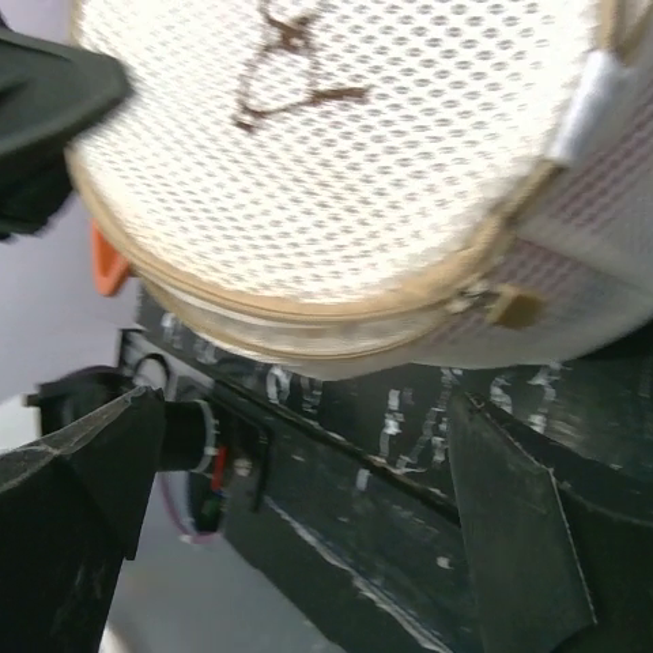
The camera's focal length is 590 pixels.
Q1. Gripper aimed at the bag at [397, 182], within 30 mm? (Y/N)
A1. N

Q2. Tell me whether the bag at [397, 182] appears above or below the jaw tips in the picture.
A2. The bag at [397, 182] appears above the jaw tips in the picture.

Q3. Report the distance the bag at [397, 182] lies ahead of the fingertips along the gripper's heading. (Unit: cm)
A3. Around 3.1 cm to go.

